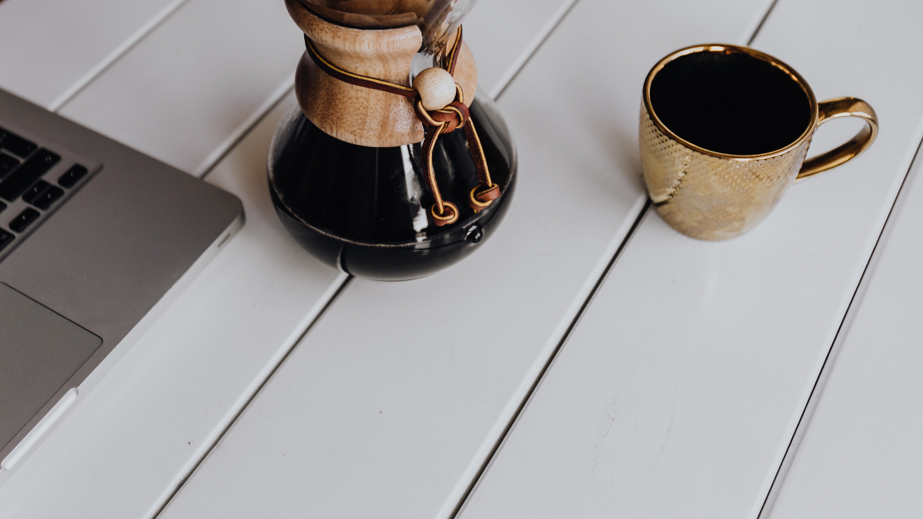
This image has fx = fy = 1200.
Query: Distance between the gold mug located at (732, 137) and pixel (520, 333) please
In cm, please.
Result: Looks like 14.1 cm.
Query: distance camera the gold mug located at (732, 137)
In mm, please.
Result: About 578 mm.
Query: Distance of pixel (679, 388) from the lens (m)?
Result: 0.531 m, roughly.
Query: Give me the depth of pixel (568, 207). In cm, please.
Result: About 59.6 cm.
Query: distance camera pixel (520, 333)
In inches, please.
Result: Somewhere near 21.8 in.
